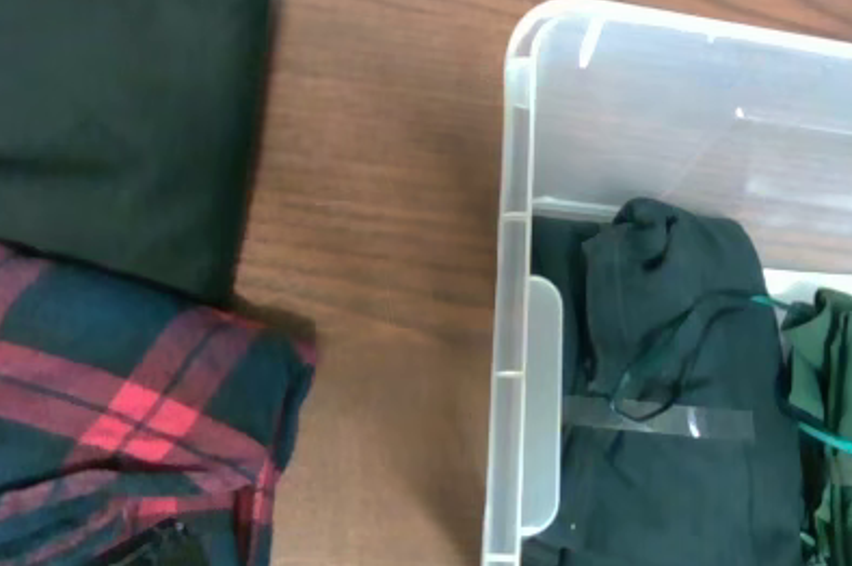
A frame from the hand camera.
1. Is the folded black garment at (x=686, y=433) farther right than the robot hand?
[1] No [2] Yes
2
2. To get to the folded black garment at (x=686, y=433), must the red plaid shirt at (x=29, y=433) move right or left in the picture?
[1] left [2] right
2
3. With a forward move of 6.3 centimeters, do the fingertips end up beyond where they'd be level with the red plaid shirt at (x=29, y=433)?
[1] Yes [2] No
2
